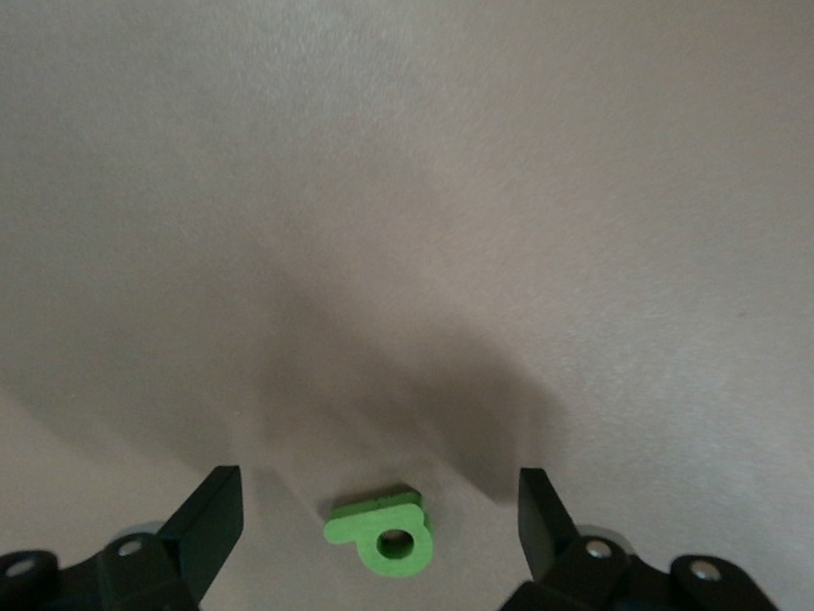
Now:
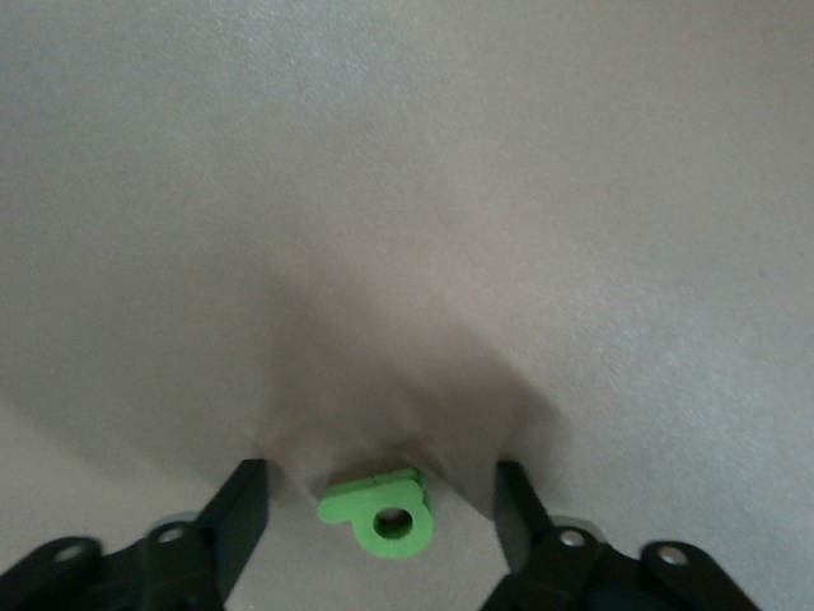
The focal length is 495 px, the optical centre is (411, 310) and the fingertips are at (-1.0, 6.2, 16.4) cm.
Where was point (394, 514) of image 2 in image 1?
[396, 534]
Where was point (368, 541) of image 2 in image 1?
[371, 560]
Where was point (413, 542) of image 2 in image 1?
[415, 562]
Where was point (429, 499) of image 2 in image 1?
[429, 521]
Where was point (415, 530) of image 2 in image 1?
[416, 550]
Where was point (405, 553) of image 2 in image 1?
[406, 571]
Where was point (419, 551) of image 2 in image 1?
[419, 570]
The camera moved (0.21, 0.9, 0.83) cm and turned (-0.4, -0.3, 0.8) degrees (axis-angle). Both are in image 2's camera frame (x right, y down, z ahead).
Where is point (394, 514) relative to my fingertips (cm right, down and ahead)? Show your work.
Same point in image 1: (396, 534)
Lens distortion: small, but the point shifts too little to triangulate reliably
Depth by eye ≈ 15.1 cm
Right of the camera = (x - centre x) × depth / focal length = (394 - 411) × 15.1 / 495 = -0.5 cm
Down from the camera = (y - centre y) × depth / focal length = (514 - 310) × 15.1 / 495 = 6.2 cm
Offset = (right, down, depth) - fingertips = (-0.5, 6.2, 15.1) - (-1.0, 6.2, 16.4) = (0.5, 0.0, -1.3) cm
Between the fingers? yes
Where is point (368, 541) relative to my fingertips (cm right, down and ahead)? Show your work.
Same point in image 1: (371, 560)
Lens distortion: small, but the point shifts too little to triangulate reliably
Depth by eye ≈ 14.7 cm
Right of the camera = (x - centre x) × depth / focal length = (368 - 411) × 14.7 / 495 = -1.3 cm
Down from the camera = (y - centre y) × depth / focal length = (541 - 310) × 14.7 / 495 = 6.9 cm
Offset = (right, down, depth) - fingertips = (-1.3, 6.9, 14.7) - (-1.0, 6.2, 16.4) = (-0.3, 0.7, -1.7) cm
Between the fingers? yes
